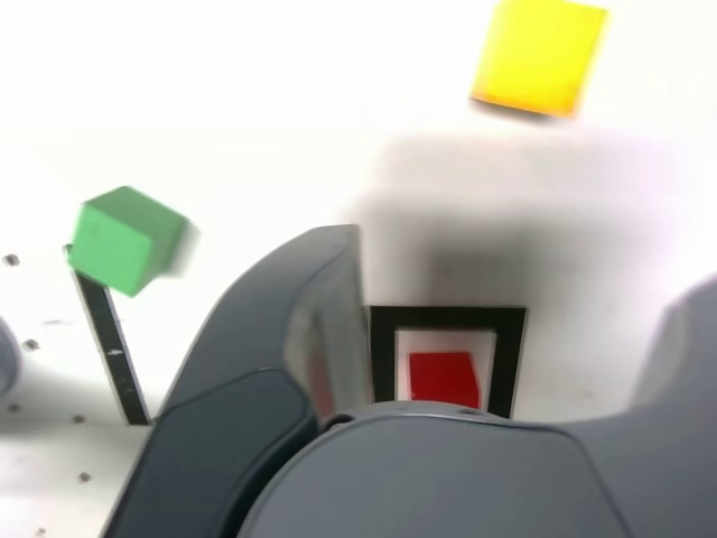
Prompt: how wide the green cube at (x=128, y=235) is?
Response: 56 mm

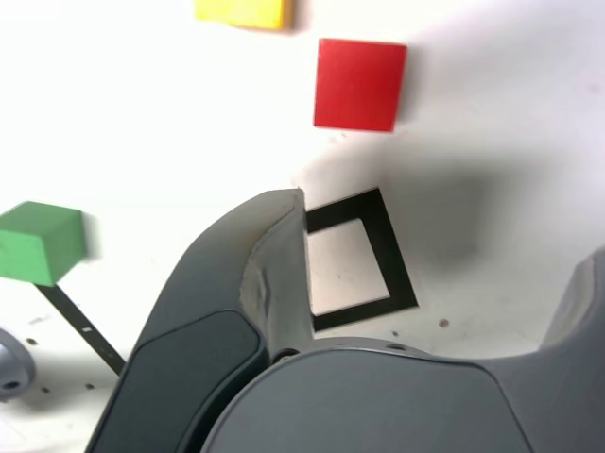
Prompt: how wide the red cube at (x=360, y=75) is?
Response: 39 mm

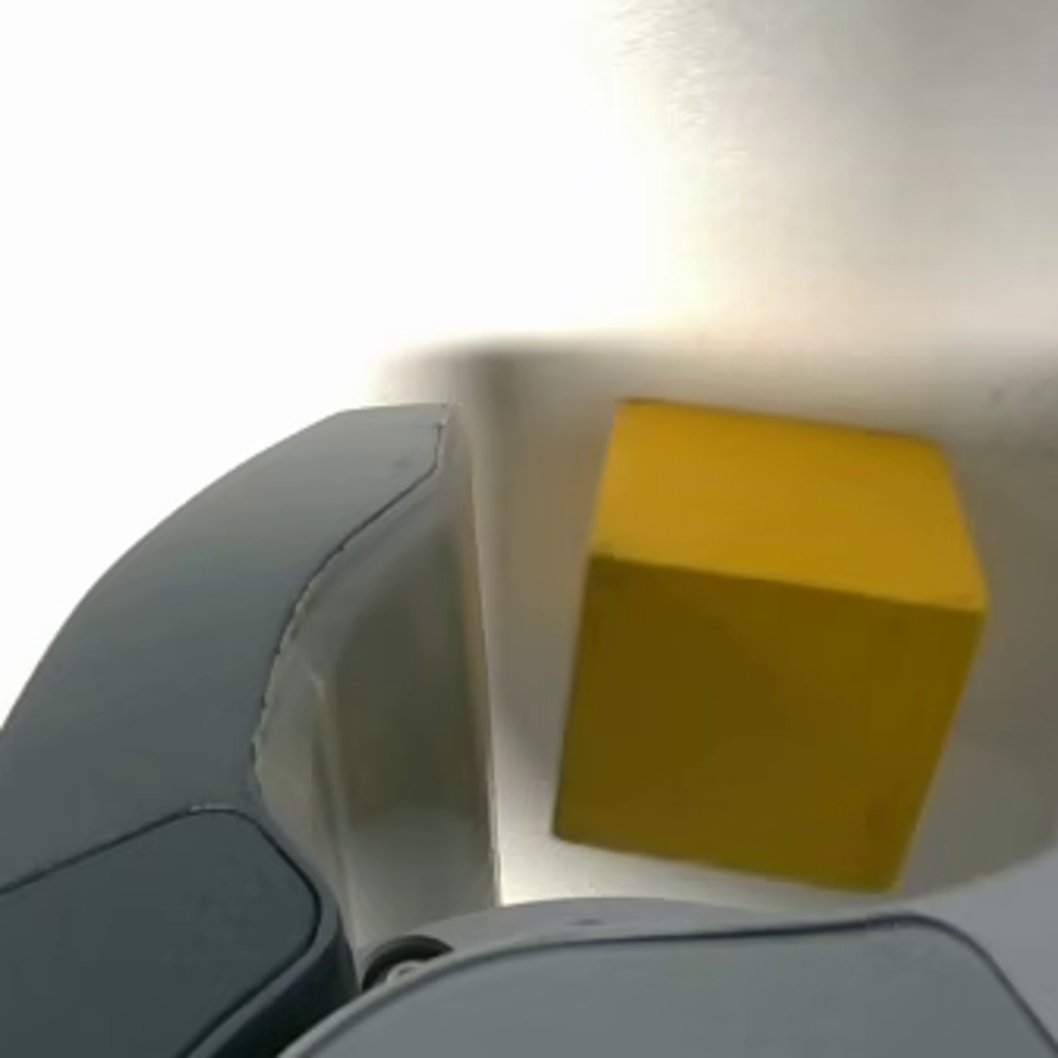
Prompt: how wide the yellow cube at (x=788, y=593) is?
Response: 38 mm

